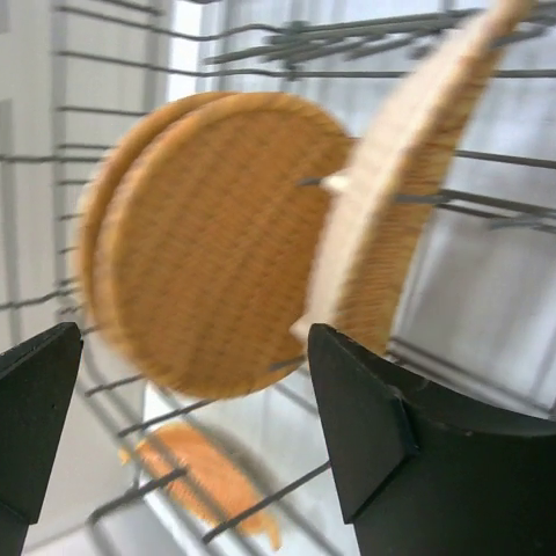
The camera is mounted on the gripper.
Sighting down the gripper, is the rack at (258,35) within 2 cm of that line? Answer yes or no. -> no
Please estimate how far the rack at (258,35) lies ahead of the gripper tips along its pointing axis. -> 321 mm from the fingertips.
